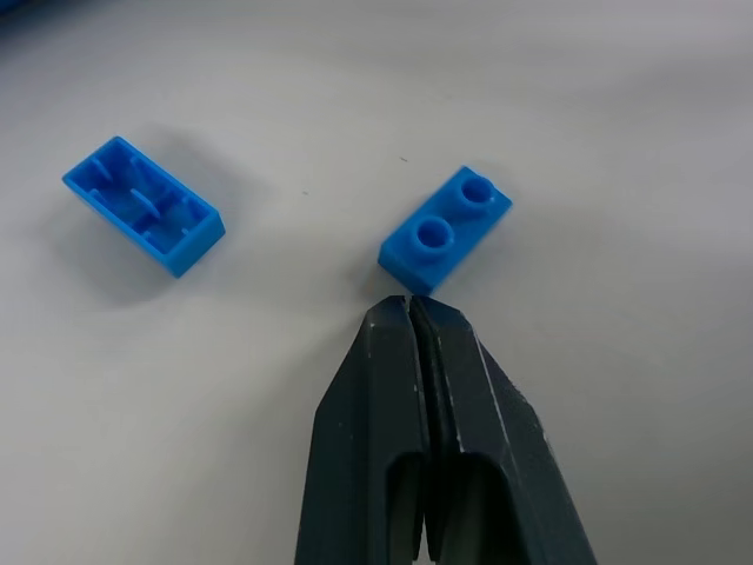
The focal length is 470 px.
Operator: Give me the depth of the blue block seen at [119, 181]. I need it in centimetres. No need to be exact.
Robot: 11
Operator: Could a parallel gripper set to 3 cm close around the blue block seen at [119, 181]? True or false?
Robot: true
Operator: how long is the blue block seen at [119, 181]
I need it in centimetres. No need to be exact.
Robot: 3
